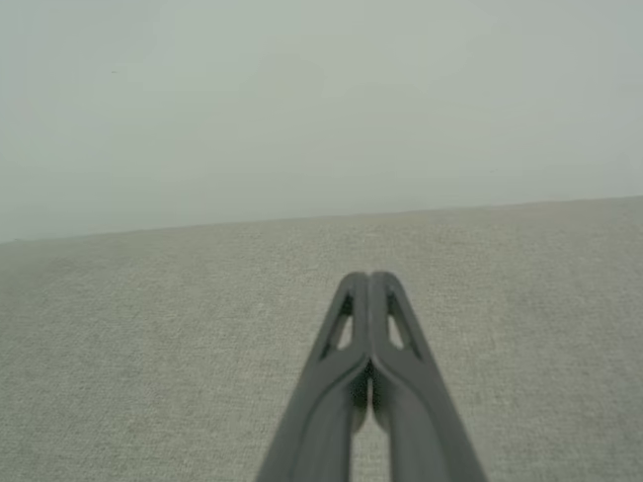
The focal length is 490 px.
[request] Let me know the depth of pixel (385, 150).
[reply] I'd estimate 643 millimeters.
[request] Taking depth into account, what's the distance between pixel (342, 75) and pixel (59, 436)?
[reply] Close to 494 millimeters.
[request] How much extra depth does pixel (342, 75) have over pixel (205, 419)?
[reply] 347 millimeters farther.
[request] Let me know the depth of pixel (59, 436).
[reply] Approximately 277 millimeters.
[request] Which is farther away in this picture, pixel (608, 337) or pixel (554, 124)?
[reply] My answer is pixel (554, 124).
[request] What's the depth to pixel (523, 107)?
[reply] Somewhere near 588 millimeters.
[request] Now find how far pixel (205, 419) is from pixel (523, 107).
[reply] About 520 millimeters, straight-line.
